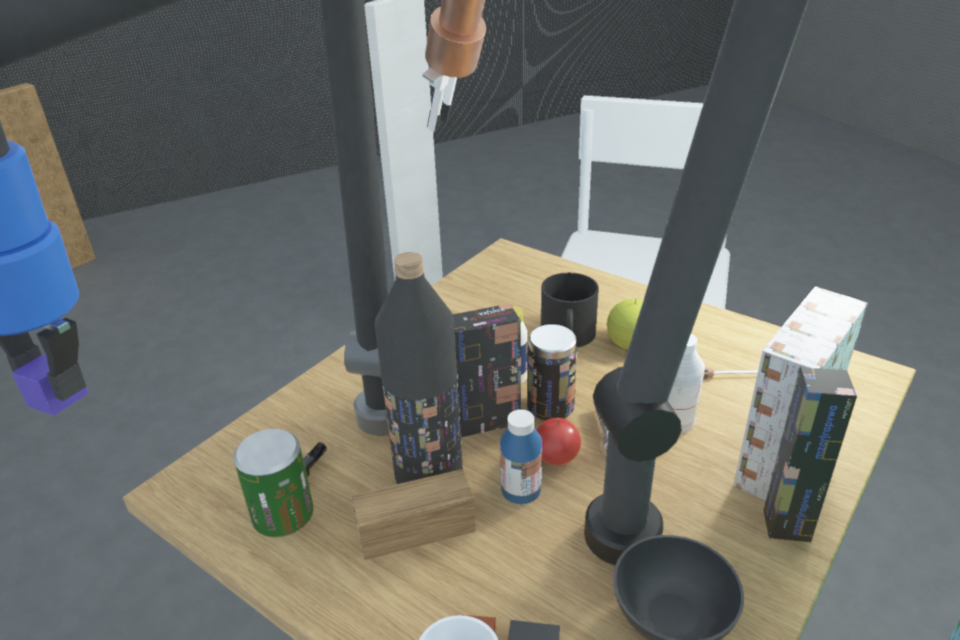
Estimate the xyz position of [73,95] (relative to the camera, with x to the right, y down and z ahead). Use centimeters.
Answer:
(-168.5, -93.1, 317.3)

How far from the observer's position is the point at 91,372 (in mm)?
2487

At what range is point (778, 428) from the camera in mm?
860

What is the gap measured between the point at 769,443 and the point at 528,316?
0.486 meters

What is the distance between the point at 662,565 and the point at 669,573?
1.1 centimetres

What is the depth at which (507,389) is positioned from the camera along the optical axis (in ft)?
3.302

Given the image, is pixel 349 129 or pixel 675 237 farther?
pixel 349 129

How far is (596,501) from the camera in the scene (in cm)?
88.2

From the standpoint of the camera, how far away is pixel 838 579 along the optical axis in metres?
1.747

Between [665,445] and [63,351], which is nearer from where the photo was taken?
[63,351]

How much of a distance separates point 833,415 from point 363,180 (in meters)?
0.555

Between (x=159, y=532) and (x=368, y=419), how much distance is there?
0.287 m

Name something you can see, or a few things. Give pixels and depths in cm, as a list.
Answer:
- mug (571, 311): 114.0 cm
- bottle (419, 375): 83.8 cm

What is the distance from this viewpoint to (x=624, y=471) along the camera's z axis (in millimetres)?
789

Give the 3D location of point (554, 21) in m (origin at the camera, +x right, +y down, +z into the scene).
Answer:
(0.393, -1.576, 4.042)

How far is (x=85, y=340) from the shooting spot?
2.640 metres

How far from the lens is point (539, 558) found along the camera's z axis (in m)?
0.861

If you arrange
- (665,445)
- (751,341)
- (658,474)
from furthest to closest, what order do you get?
1. (751,341)
2. (658,474)
3. (665,445)
